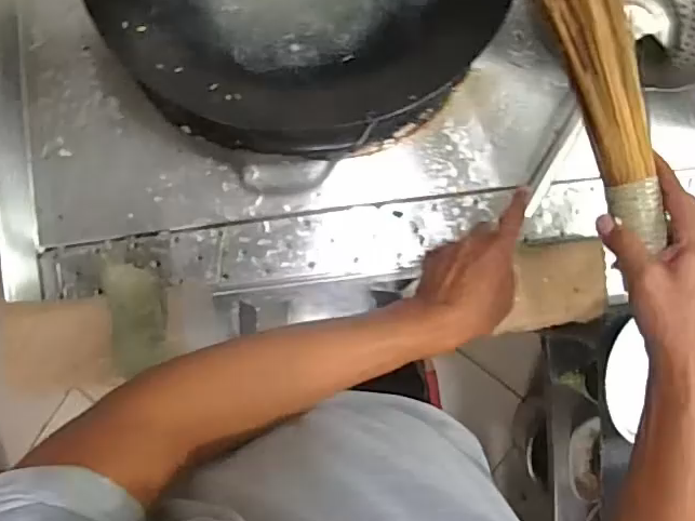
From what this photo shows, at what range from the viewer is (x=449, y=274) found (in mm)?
568

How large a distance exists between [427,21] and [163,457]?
0.471m

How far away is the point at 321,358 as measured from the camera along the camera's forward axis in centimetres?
46.5

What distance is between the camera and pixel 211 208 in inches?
29.83

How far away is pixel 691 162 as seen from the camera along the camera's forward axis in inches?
30.26

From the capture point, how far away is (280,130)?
0.602 metres

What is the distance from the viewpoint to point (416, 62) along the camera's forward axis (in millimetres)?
621

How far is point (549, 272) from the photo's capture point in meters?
0.731

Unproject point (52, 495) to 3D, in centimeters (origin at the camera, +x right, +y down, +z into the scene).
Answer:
(-13.7, 11.3, 27.8)

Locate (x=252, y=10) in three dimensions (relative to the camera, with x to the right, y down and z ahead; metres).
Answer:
(-0.096, -0.263, 0.660)

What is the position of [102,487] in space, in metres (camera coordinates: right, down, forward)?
(-0.119, 0.114, 0.300)

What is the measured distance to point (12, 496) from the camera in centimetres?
27.0

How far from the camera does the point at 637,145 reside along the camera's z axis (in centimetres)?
47.0
